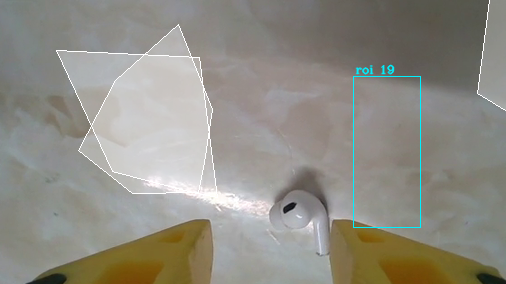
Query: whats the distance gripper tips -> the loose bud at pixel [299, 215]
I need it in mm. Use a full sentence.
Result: Measured at the fingertips, my distance to the loose bud at pixel [299, 215] is 57 mm.
